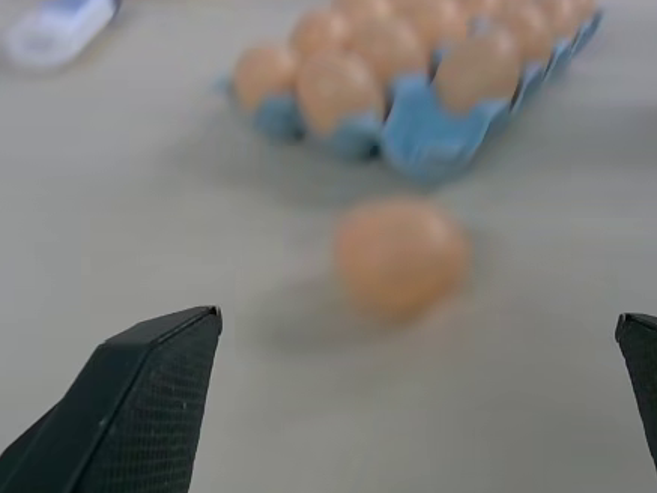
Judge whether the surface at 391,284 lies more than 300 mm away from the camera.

Nope.

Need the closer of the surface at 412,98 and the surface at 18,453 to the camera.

surface at 18,453

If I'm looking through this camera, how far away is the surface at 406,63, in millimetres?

291

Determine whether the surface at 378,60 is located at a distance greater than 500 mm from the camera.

Nope.

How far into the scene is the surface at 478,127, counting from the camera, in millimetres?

273

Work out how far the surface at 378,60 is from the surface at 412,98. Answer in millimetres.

27

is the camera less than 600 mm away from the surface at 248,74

Yep.

